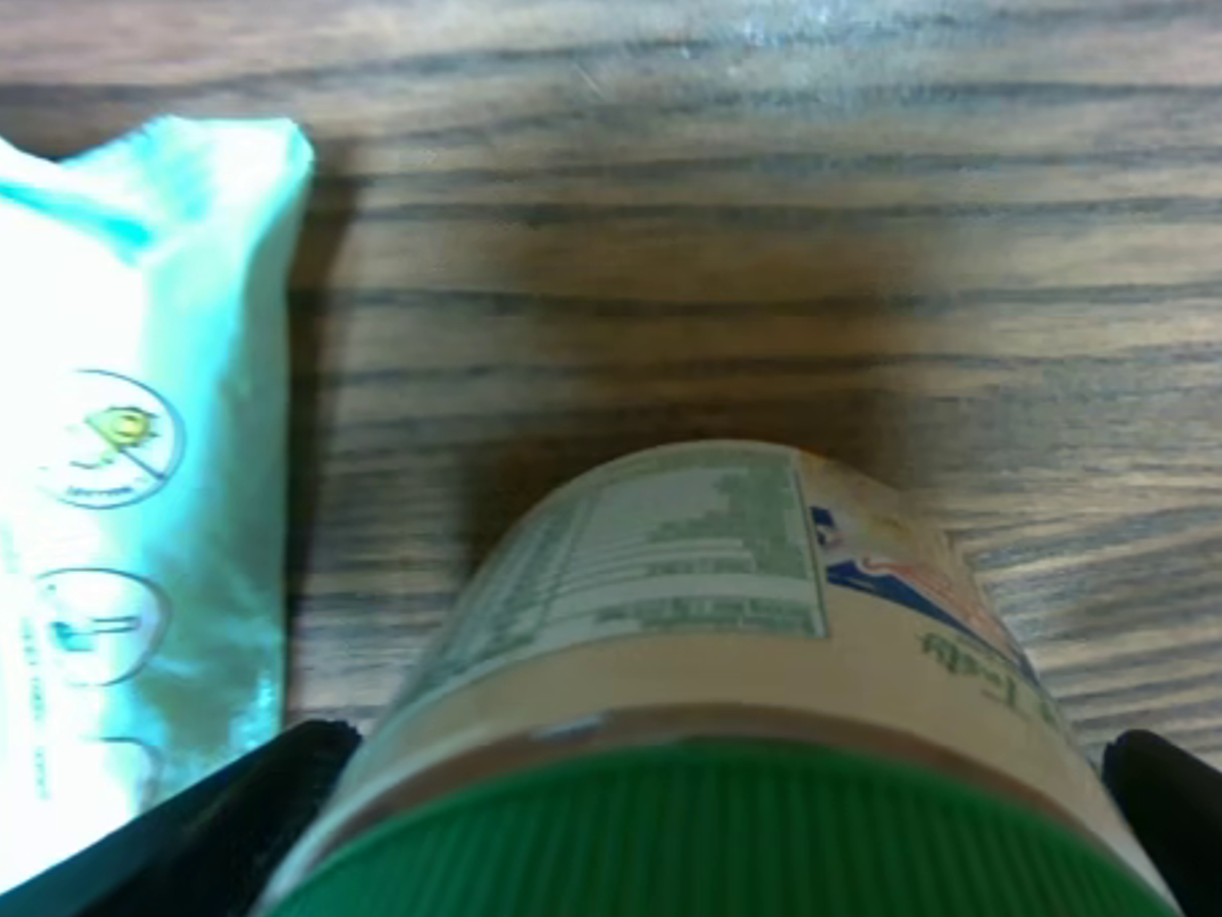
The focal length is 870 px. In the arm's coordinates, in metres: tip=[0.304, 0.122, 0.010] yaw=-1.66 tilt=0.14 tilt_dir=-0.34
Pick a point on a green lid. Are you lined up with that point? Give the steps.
Green lid: pixel (698, 835)
Spot straight below the gripper: (729, 678)
Error right in the image ≈ -0.003 m
Error up in the image ≈ 0.025 m, after correcting for the viewing angle (in raw pixels, the point is below the landing spot)
Image right, in the arm's axes = (cos(yaw), sin(yaw)) = (cos(-1.66), sin(-1.66)) = (-0.089, -0.996)
Image up, in the arm's axes = (-sin(yaw), cos(yaw)) = (0.996, -0.089)
Move = error right × image right + error up × image up = -0.003 × (-0.089, -0.996) + 0.025 × (0.996, -0.089) = (0.025, 0.001) m
Goal = tip + move = (0.304, 0.122) + (0.025, 0.001) = (0.329, 0.123) m
Distance to move = √(0.025² + 0.001²) = 0.025 m
Lined up (within 0.02 m)? 0.025 ≥ 0.02, so no
